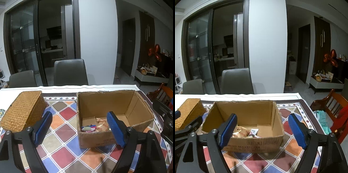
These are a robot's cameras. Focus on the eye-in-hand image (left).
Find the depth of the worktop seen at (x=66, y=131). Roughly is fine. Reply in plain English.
In this image, the depth of the worktop seen at (x=66, y=131) is roughly 29 centimetres.
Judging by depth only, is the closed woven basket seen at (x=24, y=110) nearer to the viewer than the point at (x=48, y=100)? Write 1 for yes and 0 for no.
1
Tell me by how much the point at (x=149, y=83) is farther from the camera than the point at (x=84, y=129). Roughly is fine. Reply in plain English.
From the camera, the point at (x=149, y=83) is more distant than the point at (x=84, y=129) by 178 centimetres.
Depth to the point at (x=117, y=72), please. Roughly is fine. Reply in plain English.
The point at (x=117, y=72) has a depth from the camera of 283 centimetres.
